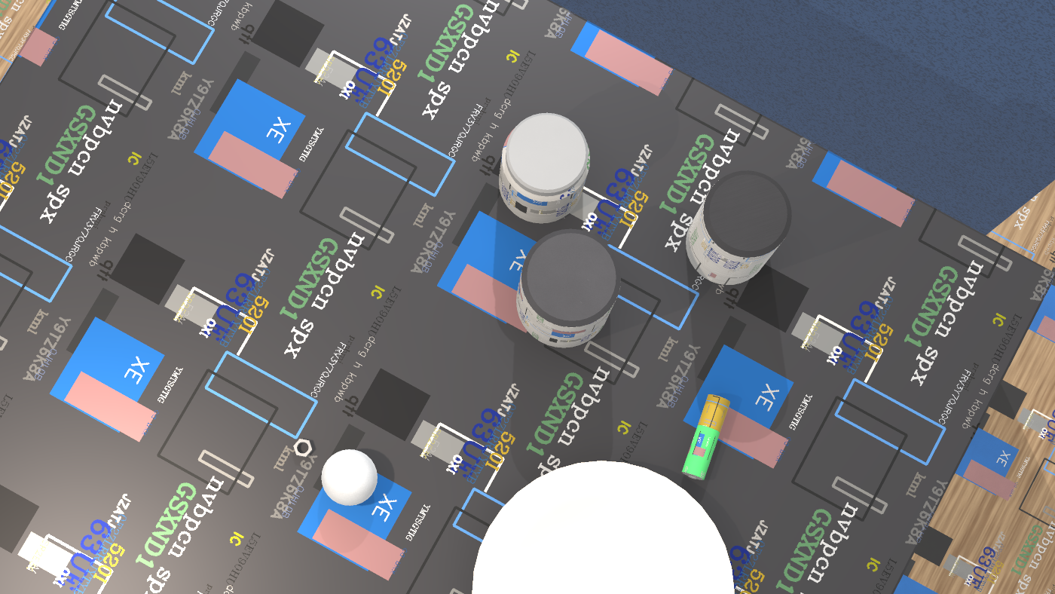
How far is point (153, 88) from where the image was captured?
1715 millimetres

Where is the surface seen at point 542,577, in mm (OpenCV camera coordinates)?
(11, 216, 1656)

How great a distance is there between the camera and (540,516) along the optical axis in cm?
165.7

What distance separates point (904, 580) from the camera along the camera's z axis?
248.3 centimetres

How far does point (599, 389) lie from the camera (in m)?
1.688

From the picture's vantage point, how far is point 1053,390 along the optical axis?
252.9 centimetres

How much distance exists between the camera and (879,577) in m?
1.671

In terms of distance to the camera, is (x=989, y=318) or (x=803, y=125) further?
(x=803, y=125)

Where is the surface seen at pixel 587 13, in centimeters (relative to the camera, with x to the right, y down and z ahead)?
(6.4, -30.5, 231.7)

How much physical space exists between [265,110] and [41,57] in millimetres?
183

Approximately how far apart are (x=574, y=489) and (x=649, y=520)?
63 mm

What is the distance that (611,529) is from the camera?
5.462 feet

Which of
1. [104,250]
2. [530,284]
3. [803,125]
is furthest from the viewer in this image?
[803,125]

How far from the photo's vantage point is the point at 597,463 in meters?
1.654

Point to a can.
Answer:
[738, 227]

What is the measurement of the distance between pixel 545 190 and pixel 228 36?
30.7 cm

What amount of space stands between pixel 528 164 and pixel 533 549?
11.72 inches

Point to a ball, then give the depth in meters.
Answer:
[349, 477], 1.625 meters
